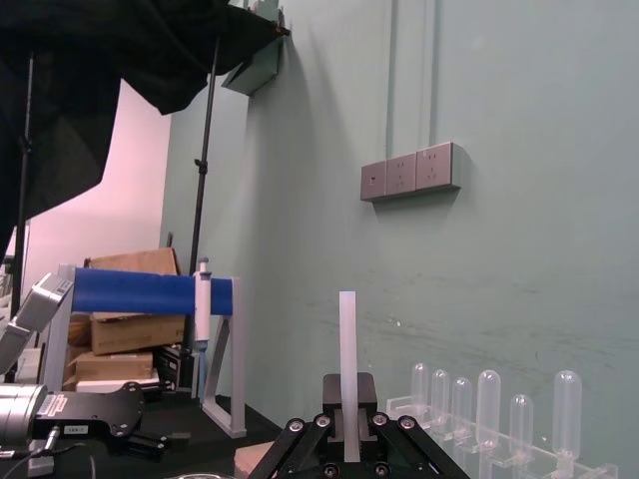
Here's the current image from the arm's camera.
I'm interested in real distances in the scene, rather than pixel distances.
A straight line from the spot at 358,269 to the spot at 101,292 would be 59.5 cm long.
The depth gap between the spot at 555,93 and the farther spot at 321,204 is 50.4 cm.
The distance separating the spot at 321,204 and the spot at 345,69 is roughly 39.8 cm.
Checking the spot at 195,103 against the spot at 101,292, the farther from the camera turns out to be the spot at 195,103.
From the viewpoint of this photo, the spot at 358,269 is 100.9 cm away.
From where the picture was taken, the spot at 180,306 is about 67.4 cm away.
